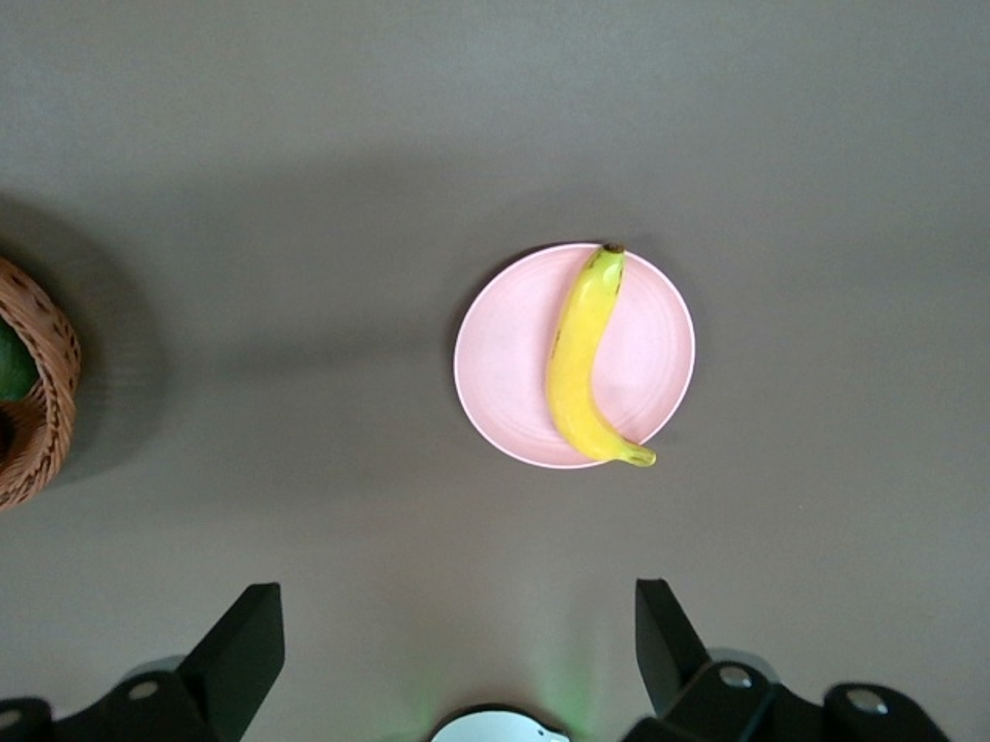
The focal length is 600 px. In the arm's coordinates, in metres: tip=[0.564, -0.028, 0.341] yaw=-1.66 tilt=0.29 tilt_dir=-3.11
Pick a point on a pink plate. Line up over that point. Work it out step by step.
Pink plate: at (503, 364)
Going straight down, the gripper lands at: (464, 281)
Gap right in the image ~ 0.031 m
Gap up in the image ~ -0.069 m
Image right, in the arm's axes = (cos(yaw), sin(yaw)) = (cos(-1.66), sin(-1.66)) = (-0.089, -0.996)
Image up, in the arm's axes = (-sin(yaw), cos(yaw)) = (0.996, -0.089)
Move = gap right * image right + gap up * image up = 0.031 * (-0.089, -0.996) + (-0.069) * (0.996, -0.089) = (-0.071, -0.025) m
Goal = tip + move = (0.564, -0.028) + (-0.071, -0.025) = (0.493, -0.053) m
Distance to move = sqrt((-0.071)**2 + (-0.025)**2) = 0.075 m
Lined up before moving (within 0.02 m)? 0.075 >= 0.02, so no
